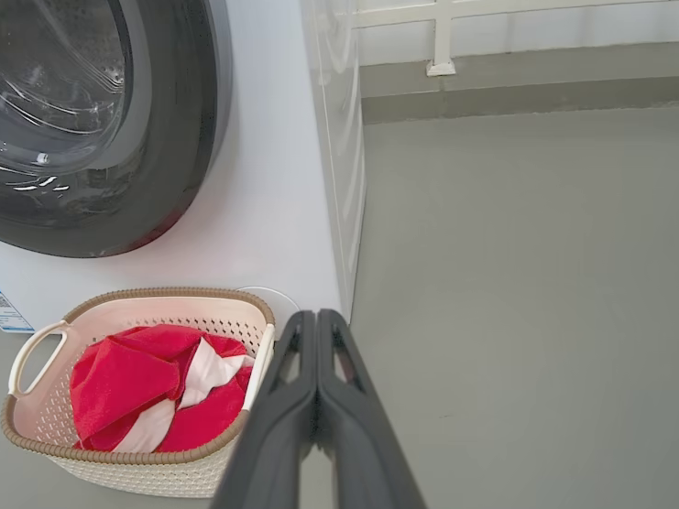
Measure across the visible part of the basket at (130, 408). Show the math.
Physical size ~ 22.9 cm
Edge pixels: (114, 488), (156, 289)
Apparent size = sqrt((156 - 114)**2 + (488 - 289)**2) = 203 px
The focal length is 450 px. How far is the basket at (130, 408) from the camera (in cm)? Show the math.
Distance = focal length * physical size / apparent size = 450 * 22.9 / 203 = 50.8 cm
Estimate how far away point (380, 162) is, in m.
0.99
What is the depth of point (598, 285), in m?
0.63
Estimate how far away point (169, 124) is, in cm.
39.4
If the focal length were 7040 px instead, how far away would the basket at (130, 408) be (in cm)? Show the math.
Distance = focal length * physical size / apparent size = 7040 * 22.9 / 203 = 794.2 cm
